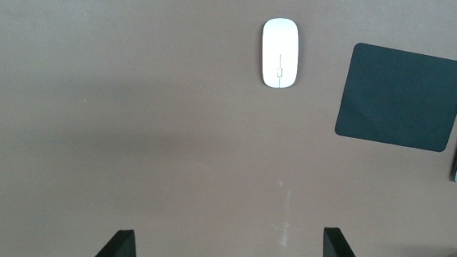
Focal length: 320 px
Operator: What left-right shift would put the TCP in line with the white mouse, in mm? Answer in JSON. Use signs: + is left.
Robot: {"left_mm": -56}
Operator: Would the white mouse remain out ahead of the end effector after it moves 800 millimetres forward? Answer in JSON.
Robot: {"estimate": false}
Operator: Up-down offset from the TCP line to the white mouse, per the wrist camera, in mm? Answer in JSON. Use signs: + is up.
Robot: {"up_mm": 165}
